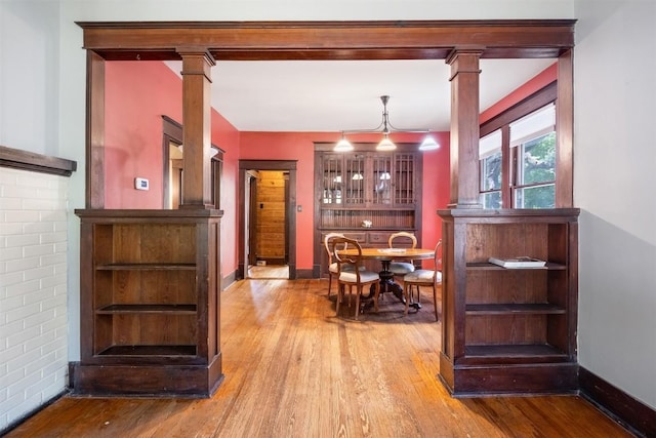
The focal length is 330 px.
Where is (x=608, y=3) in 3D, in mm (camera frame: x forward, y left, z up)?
(2051, -1726, 1325)

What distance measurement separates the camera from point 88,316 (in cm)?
226

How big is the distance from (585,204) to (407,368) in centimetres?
171

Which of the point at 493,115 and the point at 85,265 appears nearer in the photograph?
the point at 85,265

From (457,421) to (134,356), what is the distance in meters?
2.10

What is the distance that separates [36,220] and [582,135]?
3.57m

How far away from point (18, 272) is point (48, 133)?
91cm

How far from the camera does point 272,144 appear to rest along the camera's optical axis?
618 cm

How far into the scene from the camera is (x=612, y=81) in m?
2.02

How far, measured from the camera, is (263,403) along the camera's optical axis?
6.90ft

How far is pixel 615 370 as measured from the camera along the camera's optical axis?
201cm

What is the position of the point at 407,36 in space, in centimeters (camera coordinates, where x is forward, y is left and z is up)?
(232, -55, 127)

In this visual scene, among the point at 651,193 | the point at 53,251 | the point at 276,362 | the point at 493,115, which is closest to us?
the point at 651,193

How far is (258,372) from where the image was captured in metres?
2.50

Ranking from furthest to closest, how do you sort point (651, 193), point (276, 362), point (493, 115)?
point (493, 115) → point (276, 362) → point (651, 193)

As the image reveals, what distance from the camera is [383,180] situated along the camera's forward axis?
6219 millimetres

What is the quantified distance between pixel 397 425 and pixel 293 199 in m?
4.65

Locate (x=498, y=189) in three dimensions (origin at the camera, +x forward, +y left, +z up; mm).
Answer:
(4742, -2430, 423)

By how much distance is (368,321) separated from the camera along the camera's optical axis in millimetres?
3668

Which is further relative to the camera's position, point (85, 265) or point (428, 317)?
point (428, 317)

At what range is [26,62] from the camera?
6.71ft

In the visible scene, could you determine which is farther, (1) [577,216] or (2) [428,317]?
(2) [428,317]

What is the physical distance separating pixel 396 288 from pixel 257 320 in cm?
188
